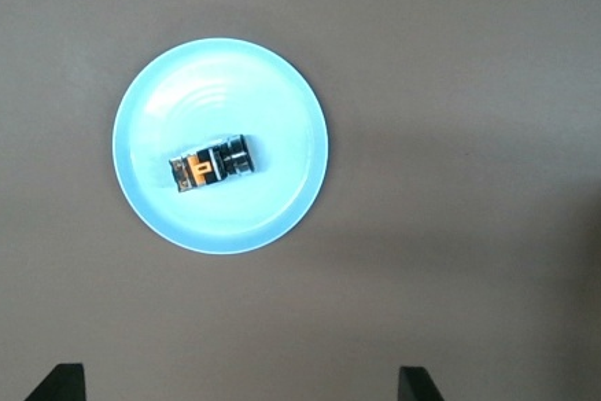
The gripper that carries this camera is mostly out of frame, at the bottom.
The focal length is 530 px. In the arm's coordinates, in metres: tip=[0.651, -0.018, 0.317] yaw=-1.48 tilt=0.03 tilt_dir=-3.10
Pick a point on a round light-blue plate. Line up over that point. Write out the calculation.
Round light-blue plate: at (210, 91)
Where the gripper would land: (264, 221)
Error right in the picture ≈ -0.044 m
Error up in the picture ≈ 0.115 m
Picture right, in the arm's axes = (cos(yaw), sin(yaw)) = (cos(-1.48), sin(-1.48)) = (0.091, -0.996)
Picture up, in the arm's axes = (-sin(yaw), cos(yaw)) = (0.996, 0.091)
Move = error right * picture right + error up * picture up = -0.044 * (0.091, -0.996) + 0.115 * (0.996, 0.091) = (0.111, 0.054) m
Target = tip + move = (0.651, -0.018) + (0.111, 0.054) = (0.762, 0.036) m
Distance to move = sqrt(0.111^2 + 0.054^2) = 0.123 m
Lined up already (within 0.02 m)? 0.123 >= 0.02, so no
